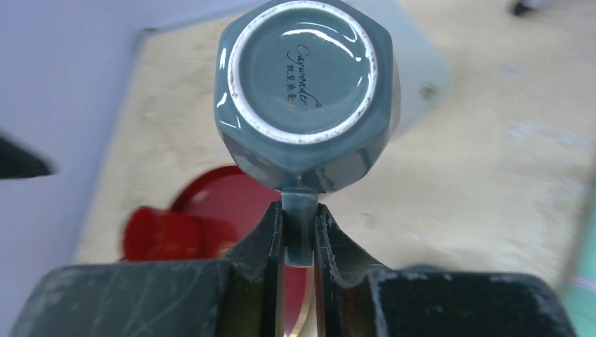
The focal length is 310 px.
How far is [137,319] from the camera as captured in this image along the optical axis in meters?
0.034

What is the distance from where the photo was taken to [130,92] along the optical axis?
71.9cm

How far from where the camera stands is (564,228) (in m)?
0.285

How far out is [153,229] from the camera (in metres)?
0.464

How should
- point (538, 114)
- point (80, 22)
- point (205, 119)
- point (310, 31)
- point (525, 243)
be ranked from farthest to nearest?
point (80, 22) → point (205, 119) → point (538, 114) → point (525, 243) → point (310, 31)

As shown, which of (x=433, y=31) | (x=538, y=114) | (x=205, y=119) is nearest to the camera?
(x=538, y=114)

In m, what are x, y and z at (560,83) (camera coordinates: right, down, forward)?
(0.270, -0.094, 0.317)

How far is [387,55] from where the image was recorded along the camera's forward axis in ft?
0.309

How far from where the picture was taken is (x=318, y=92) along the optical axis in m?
0.096

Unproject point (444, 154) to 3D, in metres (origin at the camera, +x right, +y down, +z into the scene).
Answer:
(0.164, -0.022, 0.353)

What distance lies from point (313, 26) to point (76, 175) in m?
0.794

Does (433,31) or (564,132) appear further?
(433,31)

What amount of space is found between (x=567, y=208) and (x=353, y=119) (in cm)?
31.2

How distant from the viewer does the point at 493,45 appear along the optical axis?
14.08 inches

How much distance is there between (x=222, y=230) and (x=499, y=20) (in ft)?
1.539

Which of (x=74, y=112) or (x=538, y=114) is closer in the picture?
(x=538, y=114)

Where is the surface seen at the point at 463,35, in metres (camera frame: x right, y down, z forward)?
(0.200, -0.172, 0.378)

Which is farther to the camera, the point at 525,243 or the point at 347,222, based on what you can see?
the point at 347,222

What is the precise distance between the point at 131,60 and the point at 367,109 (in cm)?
87.3

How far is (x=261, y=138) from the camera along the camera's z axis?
93mm

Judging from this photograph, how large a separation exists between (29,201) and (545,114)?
0.882 m

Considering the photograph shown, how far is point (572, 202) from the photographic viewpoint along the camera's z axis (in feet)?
0.943

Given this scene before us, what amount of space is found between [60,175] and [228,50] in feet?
2.504
